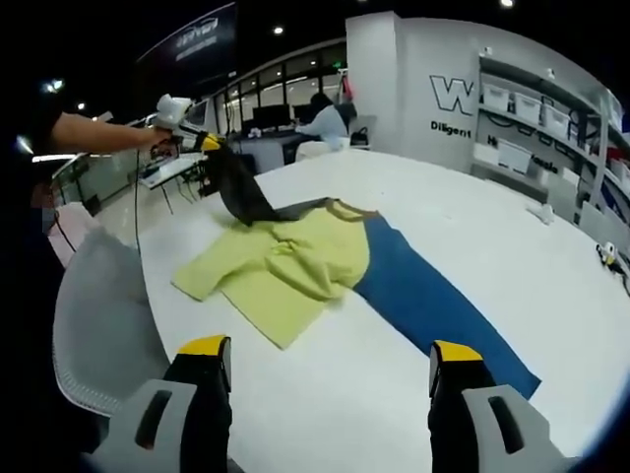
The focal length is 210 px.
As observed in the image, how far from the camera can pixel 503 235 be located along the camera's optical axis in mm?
390

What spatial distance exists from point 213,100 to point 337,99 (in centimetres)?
520.6

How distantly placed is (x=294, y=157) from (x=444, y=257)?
2.24 metres

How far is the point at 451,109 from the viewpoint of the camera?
1.75 metres

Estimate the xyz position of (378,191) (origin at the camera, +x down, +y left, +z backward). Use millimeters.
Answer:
(-162, -153, -586)

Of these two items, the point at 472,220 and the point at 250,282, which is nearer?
the point at 250,282

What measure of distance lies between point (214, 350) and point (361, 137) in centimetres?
237.4

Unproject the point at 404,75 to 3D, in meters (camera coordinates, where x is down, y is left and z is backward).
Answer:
(-2.139, -0.968, -1.811)

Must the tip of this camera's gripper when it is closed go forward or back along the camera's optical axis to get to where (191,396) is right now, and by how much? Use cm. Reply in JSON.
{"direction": "back", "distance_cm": 8.0}

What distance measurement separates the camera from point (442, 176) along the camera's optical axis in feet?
2.43

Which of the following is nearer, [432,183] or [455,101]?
[432,183]

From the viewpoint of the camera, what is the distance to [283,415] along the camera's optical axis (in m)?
0.16

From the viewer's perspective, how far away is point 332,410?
6.35 inches

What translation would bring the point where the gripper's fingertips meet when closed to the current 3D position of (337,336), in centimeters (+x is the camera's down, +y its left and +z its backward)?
(5.3, -0.2, -10.7)

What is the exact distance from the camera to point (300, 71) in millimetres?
3044

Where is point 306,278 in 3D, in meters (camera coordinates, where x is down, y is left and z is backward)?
(0.046, 0.029, -0.300)

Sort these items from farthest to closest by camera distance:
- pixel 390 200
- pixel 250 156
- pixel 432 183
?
pixel 250 156, pixel 432 183, pixel 390 200

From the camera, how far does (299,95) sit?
11.141 feet

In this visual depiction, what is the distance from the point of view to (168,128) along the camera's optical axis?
0.997 feet

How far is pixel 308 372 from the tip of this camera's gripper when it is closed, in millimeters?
113

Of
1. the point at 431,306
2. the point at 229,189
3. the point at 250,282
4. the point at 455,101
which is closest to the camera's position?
the point at 431,306

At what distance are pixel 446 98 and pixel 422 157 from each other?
0.88 m

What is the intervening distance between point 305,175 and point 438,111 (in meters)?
2.28

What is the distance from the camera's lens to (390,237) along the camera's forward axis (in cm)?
38.3

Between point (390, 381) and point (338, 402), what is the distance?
0.06 meters

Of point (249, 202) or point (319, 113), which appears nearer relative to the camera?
point (249, 202)

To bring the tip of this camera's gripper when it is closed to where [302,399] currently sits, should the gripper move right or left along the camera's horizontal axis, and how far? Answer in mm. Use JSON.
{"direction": "left", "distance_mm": 36}
